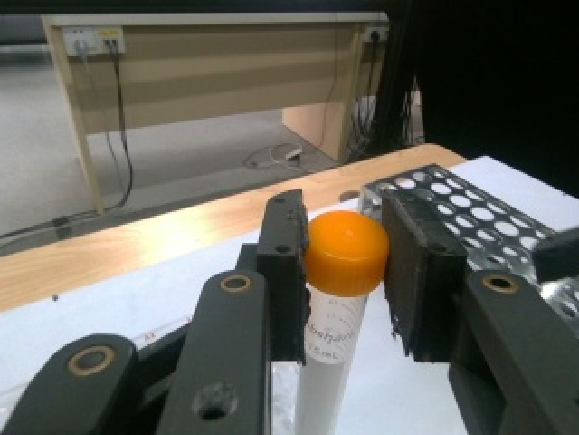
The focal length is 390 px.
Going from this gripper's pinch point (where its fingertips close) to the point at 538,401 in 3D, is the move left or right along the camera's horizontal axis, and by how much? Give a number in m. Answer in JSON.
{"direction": "right", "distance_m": 0.017}

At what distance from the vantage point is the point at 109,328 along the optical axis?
0.302m

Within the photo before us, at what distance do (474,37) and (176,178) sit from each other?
1.323 metres

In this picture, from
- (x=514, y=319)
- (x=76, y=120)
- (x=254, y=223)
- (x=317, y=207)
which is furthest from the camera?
(x=76, y=120)

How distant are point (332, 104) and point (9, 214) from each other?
144.3 centimetres

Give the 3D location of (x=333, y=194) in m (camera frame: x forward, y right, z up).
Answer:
(0.520, 0.059, 0.030)

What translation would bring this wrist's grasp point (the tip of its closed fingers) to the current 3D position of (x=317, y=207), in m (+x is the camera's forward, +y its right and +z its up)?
(0.383, 0.022, 0.015)

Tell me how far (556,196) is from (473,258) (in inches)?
12.89

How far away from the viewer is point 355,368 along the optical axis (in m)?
0.286

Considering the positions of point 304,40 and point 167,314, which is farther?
point 304,40

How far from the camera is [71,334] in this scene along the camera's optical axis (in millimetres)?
297

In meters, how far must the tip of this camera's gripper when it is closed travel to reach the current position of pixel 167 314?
0.246

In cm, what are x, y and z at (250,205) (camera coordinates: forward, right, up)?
(48.9, -4.8, 1.5)

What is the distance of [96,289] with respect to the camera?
1.101ft

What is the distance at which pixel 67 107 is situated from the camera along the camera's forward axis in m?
1.413

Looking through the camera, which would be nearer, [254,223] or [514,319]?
[514,319]

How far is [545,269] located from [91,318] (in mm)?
310

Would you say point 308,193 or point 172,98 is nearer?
point 308,193

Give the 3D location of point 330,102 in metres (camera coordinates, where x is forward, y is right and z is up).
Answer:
(1.875, 0.196, 0.550)

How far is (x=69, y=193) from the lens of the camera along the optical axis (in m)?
1.733

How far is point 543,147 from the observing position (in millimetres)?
1061

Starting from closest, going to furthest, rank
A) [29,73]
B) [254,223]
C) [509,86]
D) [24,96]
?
[254,223] < [509,86] < [24,96] < [29,73]

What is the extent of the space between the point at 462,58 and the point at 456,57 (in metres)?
0.024

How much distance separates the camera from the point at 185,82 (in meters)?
1.445

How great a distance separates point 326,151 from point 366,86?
37.8 cm

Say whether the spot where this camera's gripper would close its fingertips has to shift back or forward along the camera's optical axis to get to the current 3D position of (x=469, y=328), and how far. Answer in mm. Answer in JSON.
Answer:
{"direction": "back", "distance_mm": 39}

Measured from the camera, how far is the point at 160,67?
1.372 m
